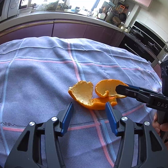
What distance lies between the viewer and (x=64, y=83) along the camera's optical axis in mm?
151

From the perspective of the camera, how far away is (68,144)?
0.283 ft

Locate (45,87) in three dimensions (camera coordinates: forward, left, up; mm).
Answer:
(131, 70, -6)

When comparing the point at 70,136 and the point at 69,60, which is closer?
the point at 70,136

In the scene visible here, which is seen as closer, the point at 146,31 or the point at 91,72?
the point at 91,72

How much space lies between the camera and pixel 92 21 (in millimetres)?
589

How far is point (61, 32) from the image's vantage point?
1.607 feet

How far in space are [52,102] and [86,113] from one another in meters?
0.059

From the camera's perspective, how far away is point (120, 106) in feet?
0.517

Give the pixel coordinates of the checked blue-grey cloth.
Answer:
[36,77]

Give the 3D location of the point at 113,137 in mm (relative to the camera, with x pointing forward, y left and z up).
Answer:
(109, -50, -94)

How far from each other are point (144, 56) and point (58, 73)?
1641 mm

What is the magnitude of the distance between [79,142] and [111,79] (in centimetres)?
13.1

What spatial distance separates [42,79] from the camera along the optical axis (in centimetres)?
13.6

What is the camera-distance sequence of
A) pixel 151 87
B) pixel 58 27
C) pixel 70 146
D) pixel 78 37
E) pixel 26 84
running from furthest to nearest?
pixel 78 37 → pixel 58 27 → pixel 151 87 → pixel 26 84 → pixel 70 146

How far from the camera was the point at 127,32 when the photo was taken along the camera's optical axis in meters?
1.301

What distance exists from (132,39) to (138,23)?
67.4cm

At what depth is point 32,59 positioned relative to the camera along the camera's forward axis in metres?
0.155
